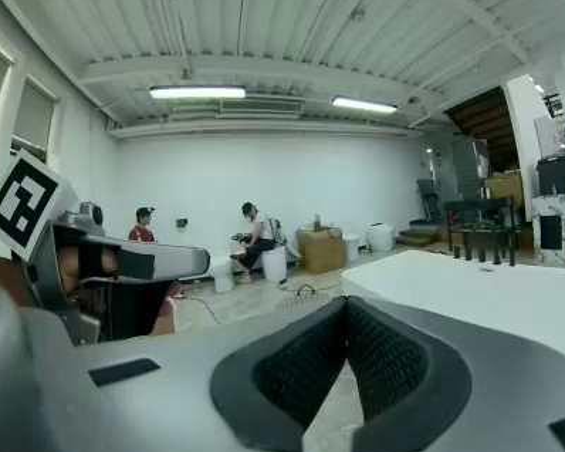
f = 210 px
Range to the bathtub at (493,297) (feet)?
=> 2.1 feet
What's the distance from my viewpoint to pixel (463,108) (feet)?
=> 9.1 feet
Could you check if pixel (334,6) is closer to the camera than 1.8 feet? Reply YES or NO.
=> NO
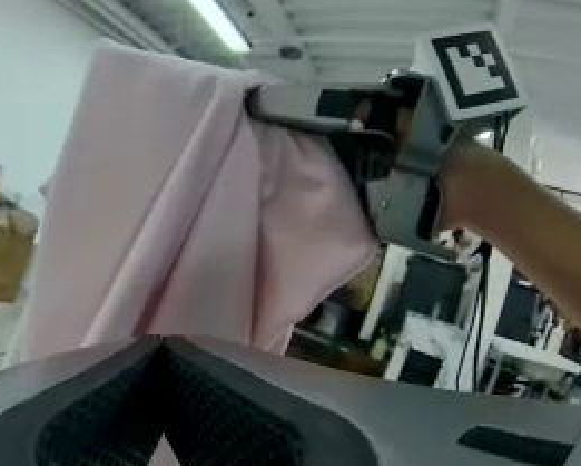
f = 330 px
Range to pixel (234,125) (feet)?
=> 0.8 feet
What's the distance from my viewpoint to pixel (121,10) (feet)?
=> 7.3 feet
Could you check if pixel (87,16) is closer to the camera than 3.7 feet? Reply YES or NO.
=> NO
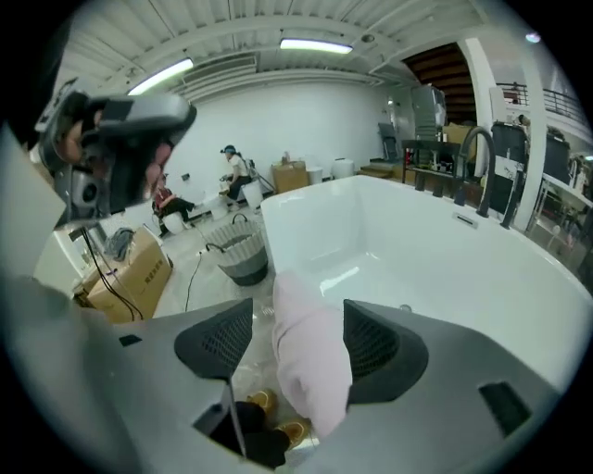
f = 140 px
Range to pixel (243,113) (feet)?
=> 7.5 feet
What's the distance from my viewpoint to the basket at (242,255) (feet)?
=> 2.6 feet
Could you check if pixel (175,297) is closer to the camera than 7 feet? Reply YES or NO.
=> YES
